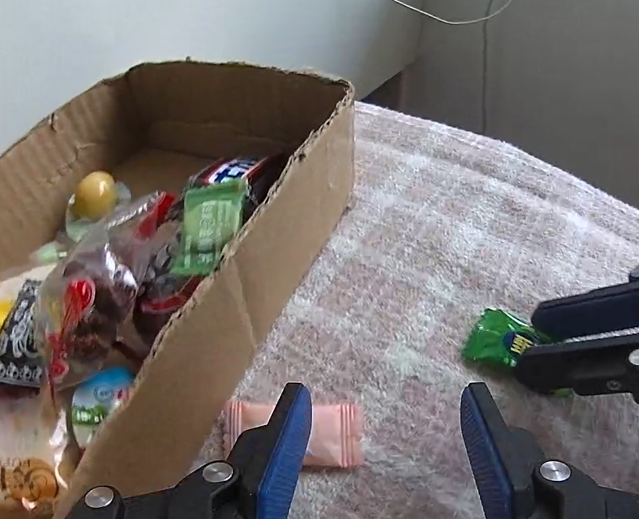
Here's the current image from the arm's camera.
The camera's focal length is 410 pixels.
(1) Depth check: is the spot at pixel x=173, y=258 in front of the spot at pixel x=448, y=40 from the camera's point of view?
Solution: Yes.
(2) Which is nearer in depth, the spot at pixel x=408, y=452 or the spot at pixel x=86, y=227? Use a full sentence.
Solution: The nearer to the camera, of the spot at pixel x=408, y=452 and the spot at pixel x=86, y=227, is the spot at pixel x=408, y=452.
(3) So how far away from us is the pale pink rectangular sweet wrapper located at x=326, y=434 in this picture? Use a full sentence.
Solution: The distance from the camera to the pale pink rectangular sweet wrapper located at x=326, y=434 is 13.4cm.
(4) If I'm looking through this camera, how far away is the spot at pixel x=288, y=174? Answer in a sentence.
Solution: The distance from the camera to the spot at pixel x=288, y=174 comes out to 12.5cm.
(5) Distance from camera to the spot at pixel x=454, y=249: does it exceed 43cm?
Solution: No.
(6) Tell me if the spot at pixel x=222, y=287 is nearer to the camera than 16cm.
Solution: Yes.
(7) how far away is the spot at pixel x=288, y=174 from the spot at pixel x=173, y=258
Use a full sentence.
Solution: In the real scene, the spot at pixel x=173, y=258 and the spot at pixel x=288, y=174 are separated by 5.1cm, point to point.
